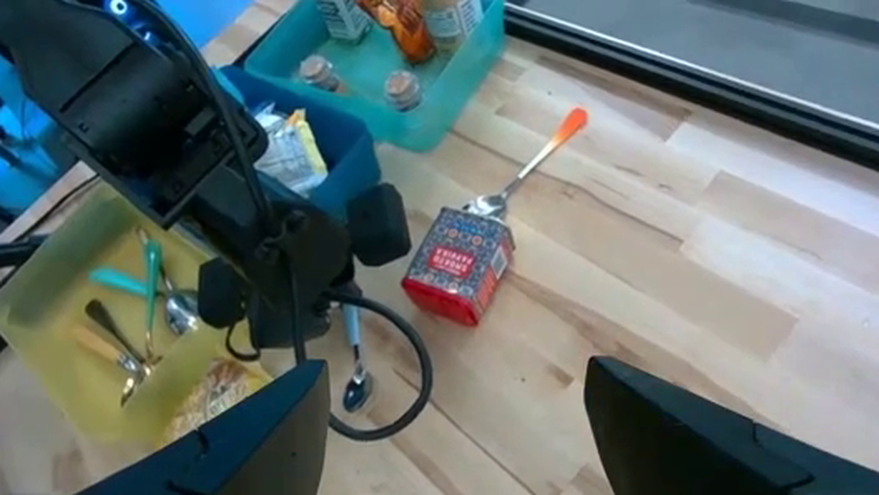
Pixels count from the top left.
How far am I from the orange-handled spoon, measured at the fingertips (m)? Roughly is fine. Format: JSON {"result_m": 0.40}
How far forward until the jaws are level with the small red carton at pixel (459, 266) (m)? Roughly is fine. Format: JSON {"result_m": 0.32}
